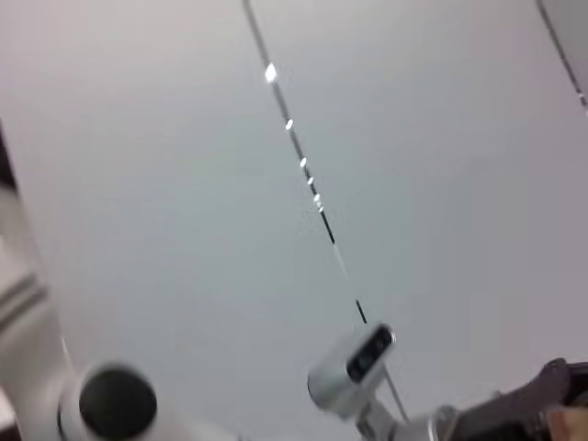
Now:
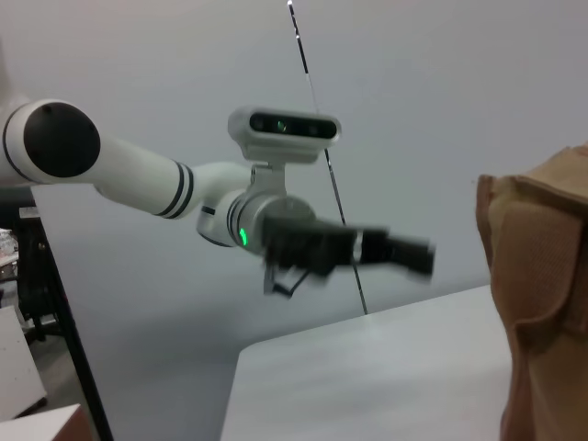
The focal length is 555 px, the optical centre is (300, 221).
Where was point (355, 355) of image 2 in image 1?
out of view
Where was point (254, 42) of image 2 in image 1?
[292, 244]
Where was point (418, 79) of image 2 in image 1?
[454, 260]
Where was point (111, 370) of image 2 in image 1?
out of view
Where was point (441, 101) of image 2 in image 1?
[482, 279]
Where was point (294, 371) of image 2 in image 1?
out of view
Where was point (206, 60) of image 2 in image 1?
[249, 265]
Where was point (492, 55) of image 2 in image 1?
[524, 230]
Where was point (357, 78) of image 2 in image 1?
[395, 265]
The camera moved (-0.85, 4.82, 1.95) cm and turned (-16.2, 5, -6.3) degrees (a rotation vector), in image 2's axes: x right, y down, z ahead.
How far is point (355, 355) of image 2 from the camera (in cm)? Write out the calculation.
Same point in image 1: out of view, so can't triangulate
Estimated depth ≈ 69.8 cm
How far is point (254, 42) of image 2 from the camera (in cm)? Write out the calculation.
Same point in image 1: (292, 244)
Lens distortion: small
Corrected for the turn = (292, 244) rotated by (16.2, -5, 6.3) degrees = (249, 80)
Disparity in y = 80 − 42 = 38 px
Pixels from centre = 80 − 221 = -141 px
Depth = (focal length × move down − pixels from centre × move ahead) / disparity = (555 × 4.82 − (-141) × 1.95) / 38 = (2675.1 − (-274.95)) / 38 = 2950.05 / 38 = 77.6 cm
